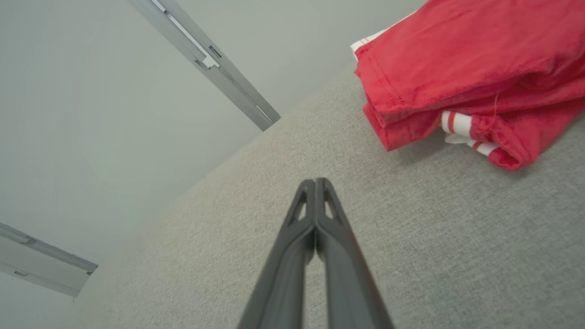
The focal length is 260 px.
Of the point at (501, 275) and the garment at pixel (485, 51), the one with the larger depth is the garment at pixel (485, 51).
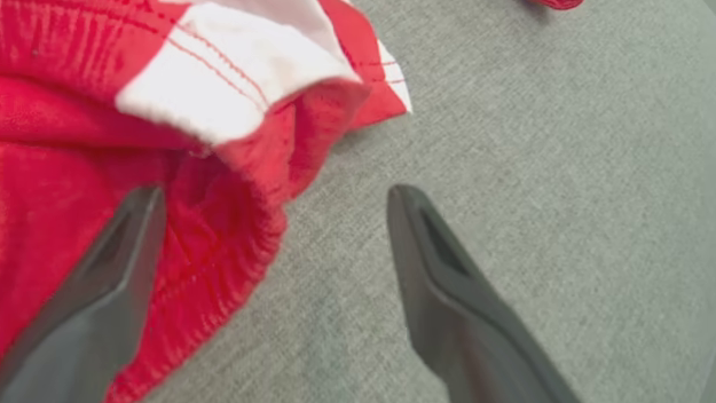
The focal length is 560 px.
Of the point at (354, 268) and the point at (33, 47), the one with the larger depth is the point at (354, 268).
